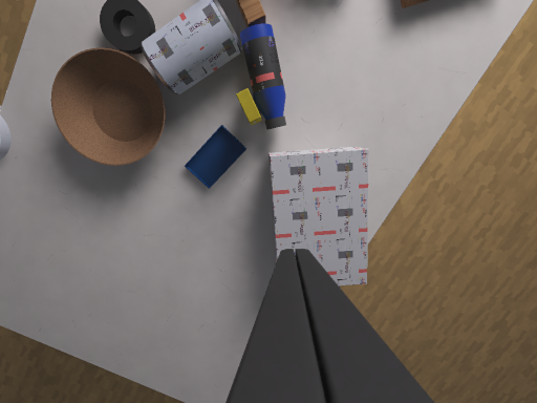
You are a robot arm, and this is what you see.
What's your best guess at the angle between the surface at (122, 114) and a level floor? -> roughly 0°
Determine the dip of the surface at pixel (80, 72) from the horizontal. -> roughly 51°
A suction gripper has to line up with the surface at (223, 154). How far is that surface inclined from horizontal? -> roughly 0°
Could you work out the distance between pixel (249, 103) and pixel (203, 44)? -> roughly 8.9 cm
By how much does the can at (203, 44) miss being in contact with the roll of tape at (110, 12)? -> roughly 1.3 cm
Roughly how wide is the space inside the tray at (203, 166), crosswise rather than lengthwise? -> roughly 4.9 cm
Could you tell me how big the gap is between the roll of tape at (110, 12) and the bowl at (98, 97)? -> roughly 1.8 cm
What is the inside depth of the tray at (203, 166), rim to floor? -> roughly 0.8 cm
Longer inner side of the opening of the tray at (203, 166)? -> roughly 8.3 cm
